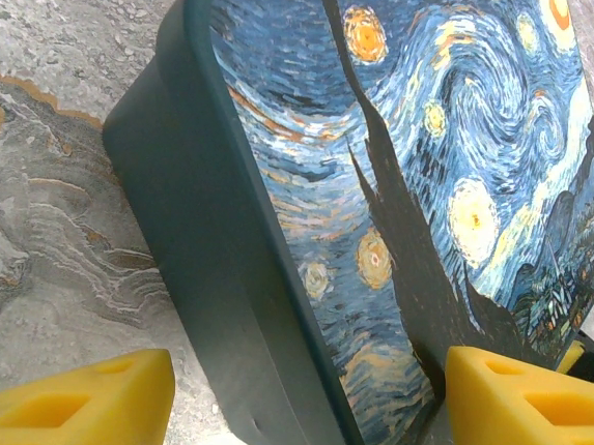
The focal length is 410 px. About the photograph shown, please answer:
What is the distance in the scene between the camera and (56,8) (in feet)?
0.390

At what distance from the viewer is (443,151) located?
9.9 cm

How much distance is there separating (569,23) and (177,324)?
0.613ft

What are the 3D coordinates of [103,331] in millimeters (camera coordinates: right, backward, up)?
(-57, -119, -32)

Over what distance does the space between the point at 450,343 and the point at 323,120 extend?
0.197 feet

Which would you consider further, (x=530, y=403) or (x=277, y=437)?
(x=277, y=437)

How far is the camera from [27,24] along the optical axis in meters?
0.114

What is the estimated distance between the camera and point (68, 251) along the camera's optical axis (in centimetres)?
11.6

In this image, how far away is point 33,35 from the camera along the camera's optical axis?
0.115 metres

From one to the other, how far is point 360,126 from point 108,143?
7.6 centimetres

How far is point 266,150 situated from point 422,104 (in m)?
0.046

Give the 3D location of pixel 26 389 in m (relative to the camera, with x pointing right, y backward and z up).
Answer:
(-0.047, -0.071, -0.029)

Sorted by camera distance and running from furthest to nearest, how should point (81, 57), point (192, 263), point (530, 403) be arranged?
point (81, 57), point (192, 263), point (530, 403)

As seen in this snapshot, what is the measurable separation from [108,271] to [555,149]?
0.504 ft

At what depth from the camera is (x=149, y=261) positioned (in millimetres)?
129

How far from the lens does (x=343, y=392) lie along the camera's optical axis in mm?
74

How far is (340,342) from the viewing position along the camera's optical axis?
0.245 feet

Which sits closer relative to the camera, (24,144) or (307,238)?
(307,238)

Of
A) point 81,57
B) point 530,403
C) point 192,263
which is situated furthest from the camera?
point 81,57

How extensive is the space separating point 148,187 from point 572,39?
170mm

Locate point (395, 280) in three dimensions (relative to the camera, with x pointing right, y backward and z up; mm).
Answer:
(21, -85, -12)

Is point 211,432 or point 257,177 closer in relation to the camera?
point 257,177

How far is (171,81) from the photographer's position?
7.2cm
